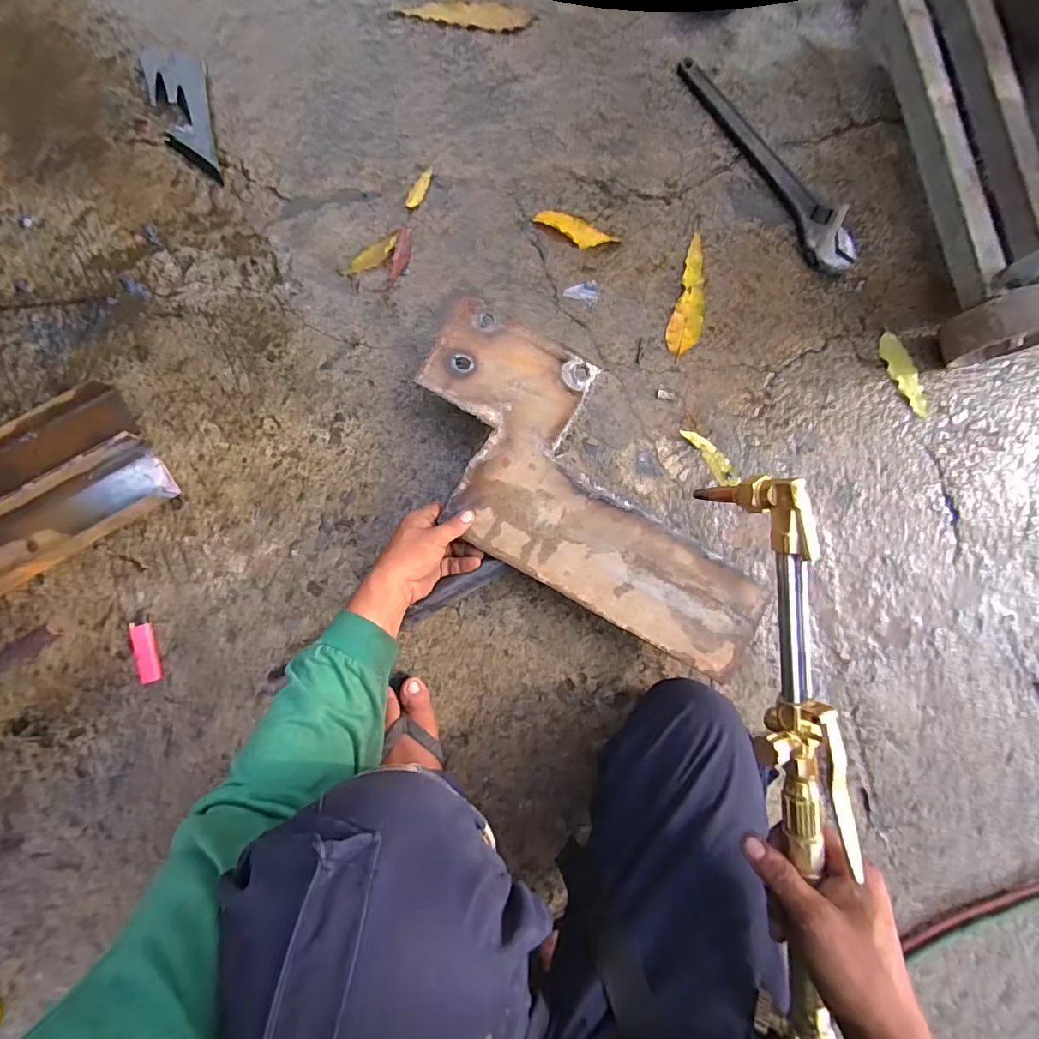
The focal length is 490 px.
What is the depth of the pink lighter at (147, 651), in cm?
57.5
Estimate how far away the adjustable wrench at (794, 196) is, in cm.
71.1
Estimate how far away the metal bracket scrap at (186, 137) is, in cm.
64.3
